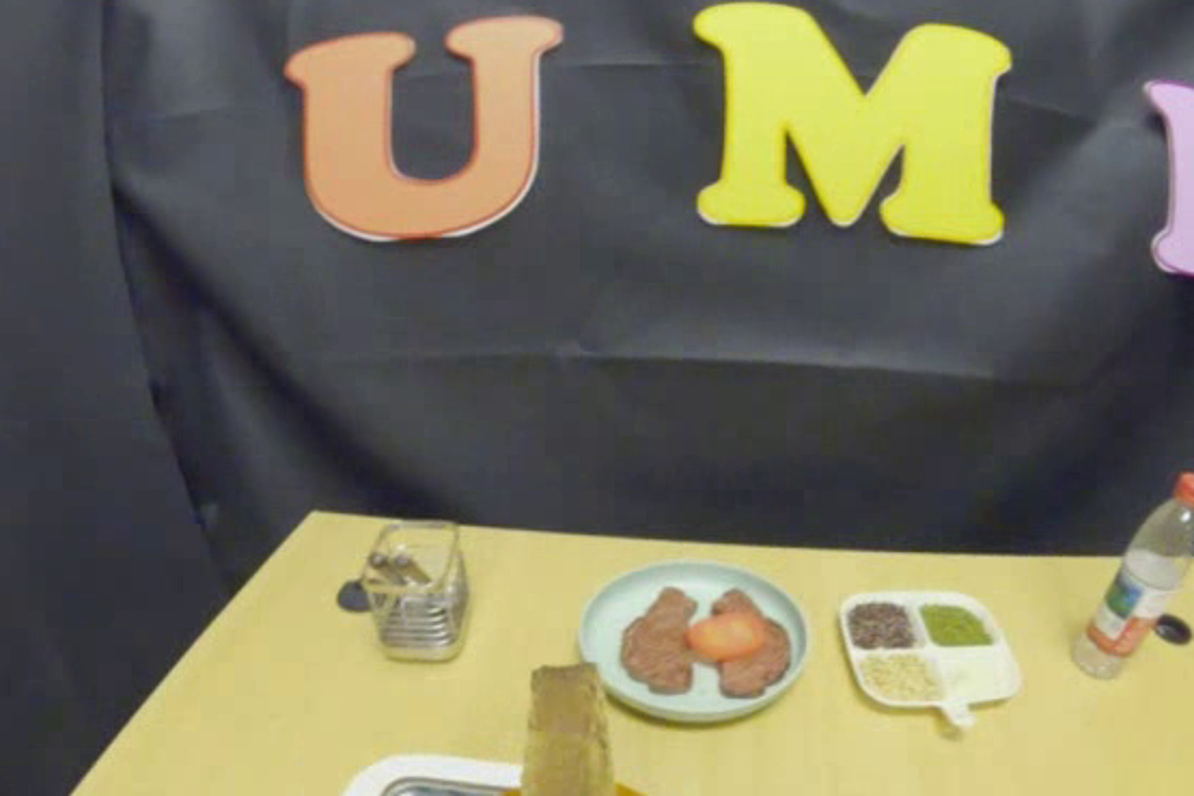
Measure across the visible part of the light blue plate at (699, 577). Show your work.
Actual span: about 20.2 cm
Edges: (578, 641), (809, 641)
Apparent span = 809 - 578 = 231 px
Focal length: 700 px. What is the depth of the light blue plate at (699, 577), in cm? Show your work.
Distance from the camera = focal length * actual span / apparent span = 700 * 20.2 / 231 = 61.2 cm
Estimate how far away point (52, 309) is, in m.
0.592
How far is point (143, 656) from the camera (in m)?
0.777
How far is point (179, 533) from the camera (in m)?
0.845
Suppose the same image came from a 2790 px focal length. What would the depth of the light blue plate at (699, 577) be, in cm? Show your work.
Distance from the camera = focal length * actual span / apparent span = 2790 * 20.2 / 231 = 244.0 cm
